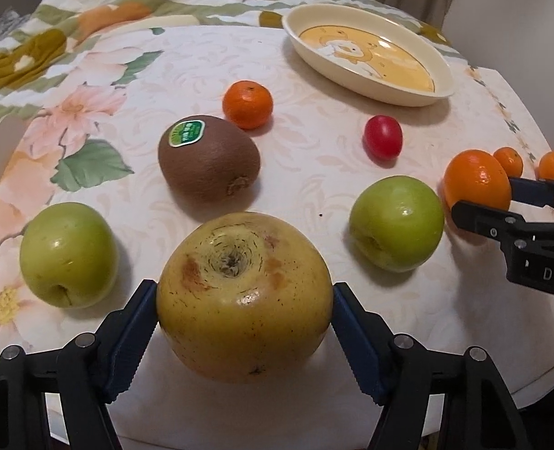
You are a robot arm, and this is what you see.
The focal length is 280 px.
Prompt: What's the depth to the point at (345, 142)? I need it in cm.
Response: about 19.9 cm

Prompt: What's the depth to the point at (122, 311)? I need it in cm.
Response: about 8.1 cm

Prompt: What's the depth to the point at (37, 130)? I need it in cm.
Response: about 17.0 cm

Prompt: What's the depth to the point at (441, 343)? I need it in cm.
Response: about 13.9 cm

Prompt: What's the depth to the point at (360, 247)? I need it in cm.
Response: about 14.5 cm

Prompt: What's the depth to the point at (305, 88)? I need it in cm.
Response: about 22.5 cm

